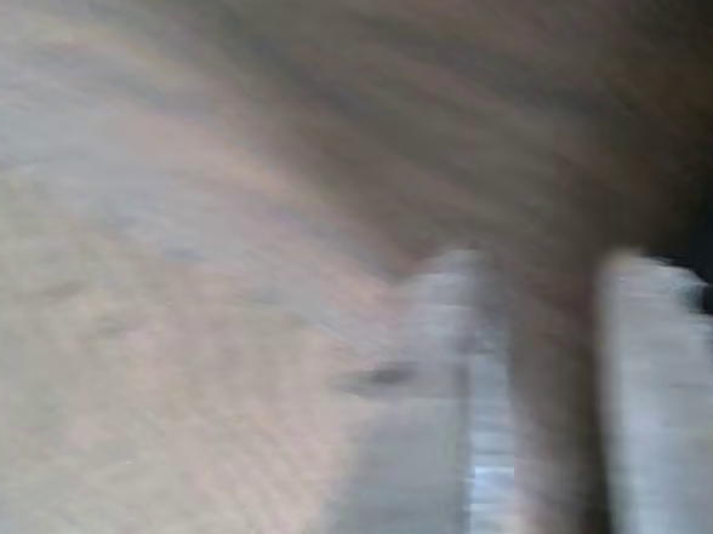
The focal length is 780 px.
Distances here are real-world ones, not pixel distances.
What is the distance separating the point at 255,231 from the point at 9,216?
0.071 m

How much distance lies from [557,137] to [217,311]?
0.117 meters

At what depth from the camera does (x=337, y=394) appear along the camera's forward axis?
0.267 metres

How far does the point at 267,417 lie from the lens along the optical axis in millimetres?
274

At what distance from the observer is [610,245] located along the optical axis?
0.231m

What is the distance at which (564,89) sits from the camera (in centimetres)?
21.0

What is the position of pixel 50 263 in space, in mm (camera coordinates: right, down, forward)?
(-90, 0, 253)

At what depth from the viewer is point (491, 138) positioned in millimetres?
219

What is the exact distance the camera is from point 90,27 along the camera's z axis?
0.713 feet

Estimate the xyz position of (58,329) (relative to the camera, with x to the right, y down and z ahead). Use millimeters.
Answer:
(-93, 21, 265)

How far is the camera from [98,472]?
29.5 centimetres

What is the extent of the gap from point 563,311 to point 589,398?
0.124 feet

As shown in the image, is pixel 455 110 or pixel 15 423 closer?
pixel 455 110

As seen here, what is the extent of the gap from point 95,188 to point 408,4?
104mm

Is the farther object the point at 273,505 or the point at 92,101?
the point at 273,505

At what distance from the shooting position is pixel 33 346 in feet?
0.885

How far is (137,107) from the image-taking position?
22.6 centimetres

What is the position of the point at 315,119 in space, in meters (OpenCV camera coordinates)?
(-0.010, -0.040, 0.222)

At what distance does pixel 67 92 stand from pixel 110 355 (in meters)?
0.086

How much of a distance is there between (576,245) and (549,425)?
7.1cm
